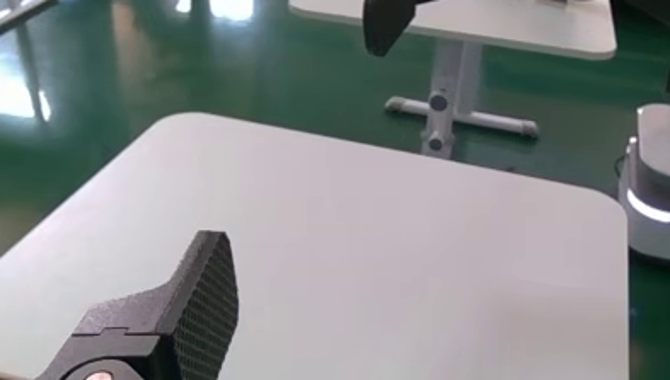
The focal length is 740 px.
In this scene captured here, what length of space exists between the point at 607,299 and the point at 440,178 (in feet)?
0.88

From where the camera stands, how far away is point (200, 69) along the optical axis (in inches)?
119.50

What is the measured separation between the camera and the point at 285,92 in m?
2.88

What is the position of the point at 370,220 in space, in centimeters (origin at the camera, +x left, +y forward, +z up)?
(-4.2, 82.9, -3.4)

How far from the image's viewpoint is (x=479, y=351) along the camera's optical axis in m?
0.66

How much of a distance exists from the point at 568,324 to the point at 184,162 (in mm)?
495

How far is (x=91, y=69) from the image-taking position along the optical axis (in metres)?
3.01

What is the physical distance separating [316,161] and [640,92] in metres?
2.56

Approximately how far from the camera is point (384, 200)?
0.86 m

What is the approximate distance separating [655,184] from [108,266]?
5.146 feet

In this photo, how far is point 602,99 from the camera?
3.01m

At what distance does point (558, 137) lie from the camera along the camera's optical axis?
2.74 metres

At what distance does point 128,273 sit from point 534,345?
395mm

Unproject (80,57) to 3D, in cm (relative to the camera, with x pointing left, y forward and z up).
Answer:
(100.6, 310.9, 53.2)

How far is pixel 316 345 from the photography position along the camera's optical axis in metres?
0.67

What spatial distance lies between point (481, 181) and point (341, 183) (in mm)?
172

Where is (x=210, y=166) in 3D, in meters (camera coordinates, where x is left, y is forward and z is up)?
(0.147, 0.922, 0.028)

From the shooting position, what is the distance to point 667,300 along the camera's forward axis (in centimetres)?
199.4
